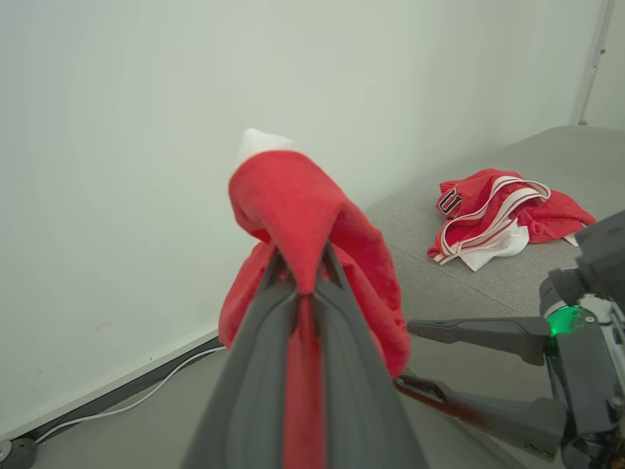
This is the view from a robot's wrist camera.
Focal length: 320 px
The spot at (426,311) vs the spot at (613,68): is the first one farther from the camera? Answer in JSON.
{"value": false}

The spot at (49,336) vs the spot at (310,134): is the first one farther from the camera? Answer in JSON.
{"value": false}

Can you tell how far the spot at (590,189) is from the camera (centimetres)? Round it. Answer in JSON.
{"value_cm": 60}

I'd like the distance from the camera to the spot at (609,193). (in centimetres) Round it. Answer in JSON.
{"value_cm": 57}

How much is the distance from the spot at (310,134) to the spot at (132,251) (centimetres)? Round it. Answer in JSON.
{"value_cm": 41}

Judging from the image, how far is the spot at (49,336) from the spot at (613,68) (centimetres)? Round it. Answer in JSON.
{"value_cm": 199}

